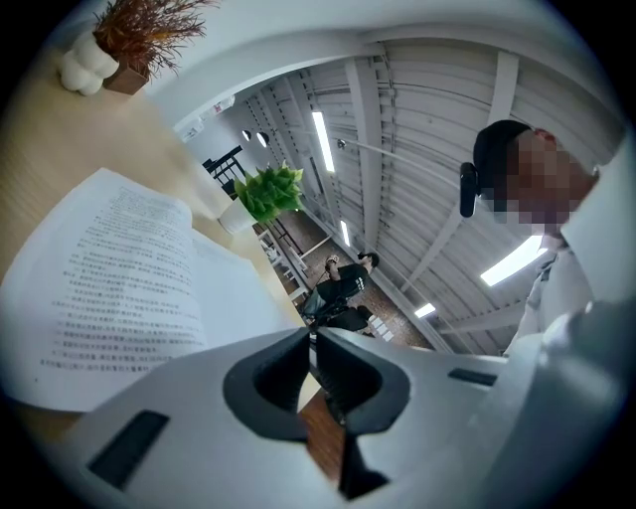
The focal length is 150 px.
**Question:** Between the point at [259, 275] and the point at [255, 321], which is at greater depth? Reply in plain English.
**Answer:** That's the point at [259, 275].

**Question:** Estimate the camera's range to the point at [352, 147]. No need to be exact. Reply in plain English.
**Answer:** About 259 cm from the camera.

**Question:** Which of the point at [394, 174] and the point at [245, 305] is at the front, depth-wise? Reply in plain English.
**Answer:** The point at [245, 305], it seems.

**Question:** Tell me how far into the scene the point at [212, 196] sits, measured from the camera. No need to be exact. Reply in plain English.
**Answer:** It's 50 cm away.

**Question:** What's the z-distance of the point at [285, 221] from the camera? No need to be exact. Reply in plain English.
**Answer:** The point at [285, 221] sits about 487 cm away.

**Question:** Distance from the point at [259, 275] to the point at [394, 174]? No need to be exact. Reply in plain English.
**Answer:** Estimated: 279 cm.

